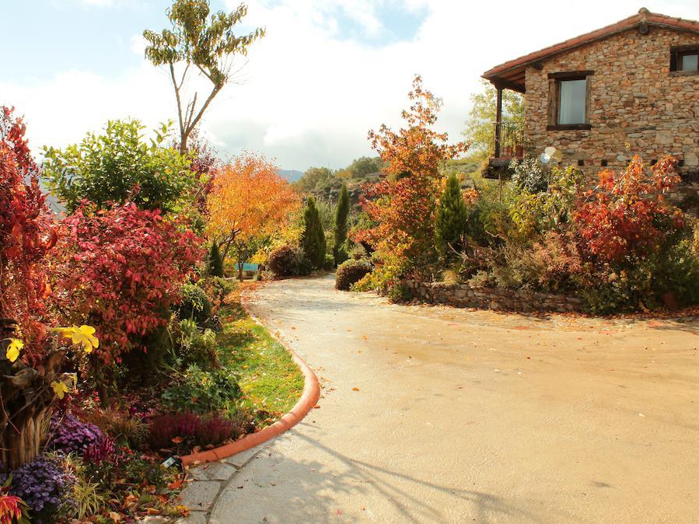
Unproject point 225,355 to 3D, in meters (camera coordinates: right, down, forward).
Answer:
(-2.01, 1.53, 9.16)

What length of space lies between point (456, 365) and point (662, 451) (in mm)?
3430

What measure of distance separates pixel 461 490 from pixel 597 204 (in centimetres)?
1028

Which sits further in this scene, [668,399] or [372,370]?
[372,370]

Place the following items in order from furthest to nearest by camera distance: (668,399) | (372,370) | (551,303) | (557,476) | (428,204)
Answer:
(428,204) → (551,303) → (372,370) → (668,399) → (557,476)

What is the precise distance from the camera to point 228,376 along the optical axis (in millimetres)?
7026

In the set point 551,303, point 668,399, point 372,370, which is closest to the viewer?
point 668,399

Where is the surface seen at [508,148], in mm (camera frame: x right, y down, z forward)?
(5713, -4106, 20511)

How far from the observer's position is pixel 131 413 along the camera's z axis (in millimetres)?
5728

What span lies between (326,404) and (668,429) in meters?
3.49

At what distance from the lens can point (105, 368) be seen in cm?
631

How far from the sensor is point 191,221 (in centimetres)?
877

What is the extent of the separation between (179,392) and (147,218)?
200cm

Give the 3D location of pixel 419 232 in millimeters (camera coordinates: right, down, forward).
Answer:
(2036, -872, 16520)

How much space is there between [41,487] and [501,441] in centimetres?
378

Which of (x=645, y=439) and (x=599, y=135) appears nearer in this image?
(x=645, y=439)

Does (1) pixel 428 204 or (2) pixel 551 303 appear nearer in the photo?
(2) pixel 551 303

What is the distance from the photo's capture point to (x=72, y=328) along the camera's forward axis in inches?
133

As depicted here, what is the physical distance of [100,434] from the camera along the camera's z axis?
4.43m

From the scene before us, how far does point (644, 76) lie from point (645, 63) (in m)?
0.39

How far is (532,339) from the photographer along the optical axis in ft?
33.4

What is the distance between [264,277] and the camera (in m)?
24.9

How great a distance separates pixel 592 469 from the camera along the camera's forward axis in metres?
4.63
